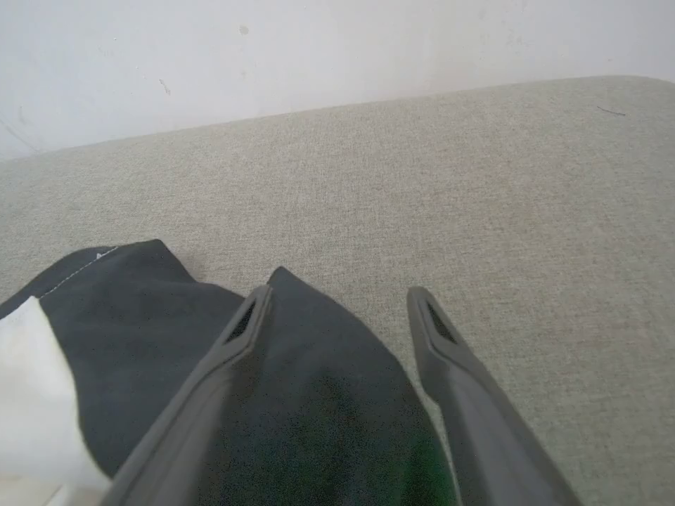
**Question:** the depth at the spot at x=9, y=202 in mm? Just the number.
**Answer:** 290

**Question:** More than 30 mm between the camera and the spot at x=477, y=426? Return a boolean.
**Answer:** True

**Question:** Which one is farther, camera-wise: the spot at x=140, y=106 or the spot at x=195, y=190?
**Answer:** spot at x=140, y=106

**Question:** Need depth of the spot at x=340, y=46 from the camera. Give it in mm. Just the number.
**Answer:** 405

